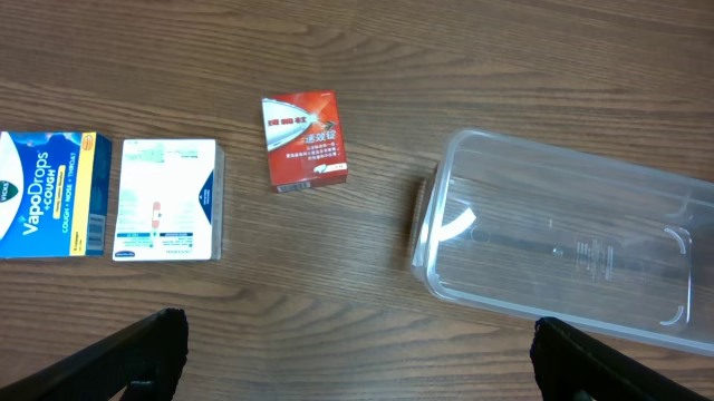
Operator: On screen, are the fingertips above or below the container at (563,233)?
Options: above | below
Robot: below
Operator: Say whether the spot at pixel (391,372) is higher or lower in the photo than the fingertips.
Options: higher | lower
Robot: lower
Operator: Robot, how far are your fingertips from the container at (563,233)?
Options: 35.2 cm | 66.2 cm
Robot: 35.2 cm
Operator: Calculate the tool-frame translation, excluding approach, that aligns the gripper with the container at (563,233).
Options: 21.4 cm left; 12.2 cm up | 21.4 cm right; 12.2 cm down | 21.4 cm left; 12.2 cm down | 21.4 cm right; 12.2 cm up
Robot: 21.4 cm right; 12.2 cm down
